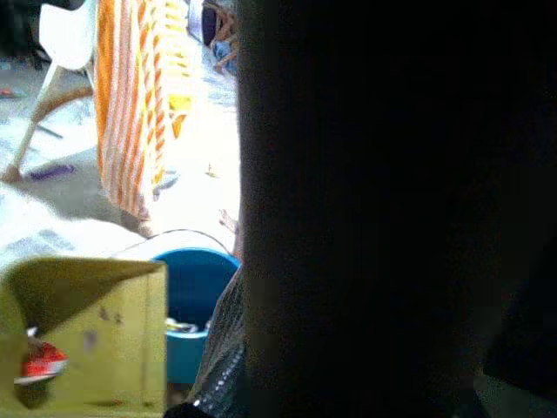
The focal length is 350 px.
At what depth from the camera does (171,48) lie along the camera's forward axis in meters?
1.13

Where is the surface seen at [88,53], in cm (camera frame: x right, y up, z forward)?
(-55.3, 42.9, 101.3)

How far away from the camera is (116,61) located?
3.241 ft

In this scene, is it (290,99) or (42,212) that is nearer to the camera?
(290,99)

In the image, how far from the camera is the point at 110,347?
1.805 feet

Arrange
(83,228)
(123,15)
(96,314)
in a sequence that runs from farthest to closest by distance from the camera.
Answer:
(83,228) → (123,15) → (96,314)

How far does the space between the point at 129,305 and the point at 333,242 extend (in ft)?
2.00

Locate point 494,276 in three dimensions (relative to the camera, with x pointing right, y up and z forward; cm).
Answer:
(3.9, -1.3, 6.4)

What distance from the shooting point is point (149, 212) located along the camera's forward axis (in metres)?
1.23

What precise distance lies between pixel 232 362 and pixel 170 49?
1.23m

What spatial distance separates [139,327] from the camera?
0.57 metres

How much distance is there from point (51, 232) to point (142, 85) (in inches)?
21.90

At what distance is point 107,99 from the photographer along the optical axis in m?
1.03

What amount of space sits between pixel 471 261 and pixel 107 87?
3.776 feet

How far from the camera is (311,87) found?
54 millimetres

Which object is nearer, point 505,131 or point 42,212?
point 505,131

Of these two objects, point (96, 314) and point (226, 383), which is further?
point (96, 314)

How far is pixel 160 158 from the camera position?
1246 mm

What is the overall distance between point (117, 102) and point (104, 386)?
2.612ft

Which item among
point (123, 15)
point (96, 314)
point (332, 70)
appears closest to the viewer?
point (332, 70)

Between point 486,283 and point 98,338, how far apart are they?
2.033 ft

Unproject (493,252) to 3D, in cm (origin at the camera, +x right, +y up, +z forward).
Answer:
(3.7, -0.8, 6.1)

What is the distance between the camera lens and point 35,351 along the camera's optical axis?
52.5 cm
